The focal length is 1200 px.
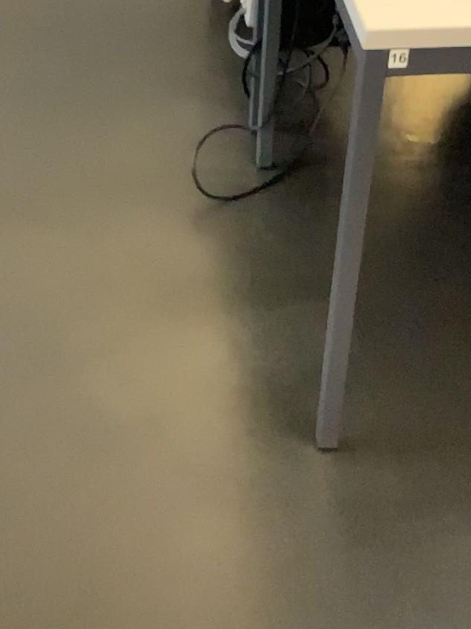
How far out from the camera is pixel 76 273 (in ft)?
7.14

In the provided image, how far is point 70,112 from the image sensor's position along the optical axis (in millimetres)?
2589

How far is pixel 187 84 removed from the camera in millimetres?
2701

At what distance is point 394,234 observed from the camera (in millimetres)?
2285

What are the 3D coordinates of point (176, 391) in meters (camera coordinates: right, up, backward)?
(-0.10, -0.12, -1.96)

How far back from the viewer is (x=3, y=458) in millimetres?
1842

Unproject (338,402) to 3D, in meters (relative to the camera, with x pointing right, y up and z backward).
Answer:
(0.16, -0.13, -1.89)

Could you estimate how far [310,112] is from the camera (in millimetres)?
2540

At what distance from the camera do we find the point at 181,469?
1.84m

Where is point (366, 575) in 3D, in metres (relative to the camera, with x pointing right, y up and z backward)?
(0.18, -0.36, -1.71)

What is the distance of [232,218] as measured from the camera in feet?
7.60

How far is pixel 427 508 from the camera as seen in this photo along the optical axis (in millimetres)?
1808
